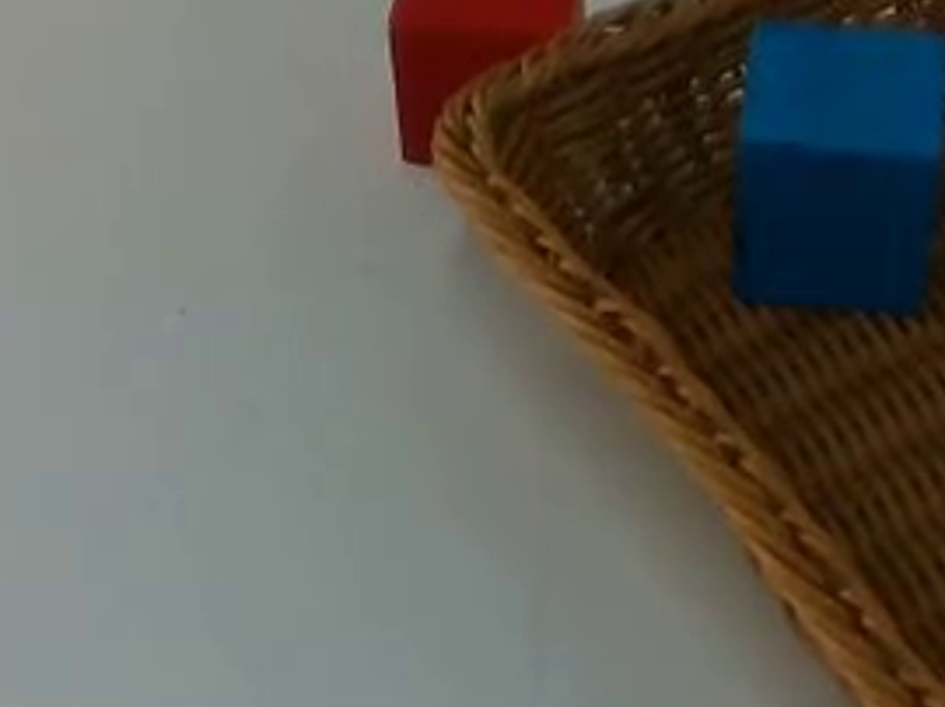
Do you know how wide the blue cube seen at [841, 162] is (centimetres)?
5.0 centimetres or so.
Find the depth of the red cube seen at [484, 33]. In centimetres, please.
57.7 centimetres or so.
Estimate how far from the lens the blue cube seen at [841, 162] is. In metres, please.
0.513 metres, roughly.
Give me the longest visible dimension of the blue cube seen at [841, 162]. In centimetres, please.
I'd say 7.0 centimetres.
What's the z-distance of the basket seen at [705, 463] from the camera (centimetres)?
Looks like 45.4 centimetres.
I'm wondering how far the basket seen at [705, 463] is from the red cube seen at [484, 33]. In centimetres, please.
Looks like 18.5 centimetres.
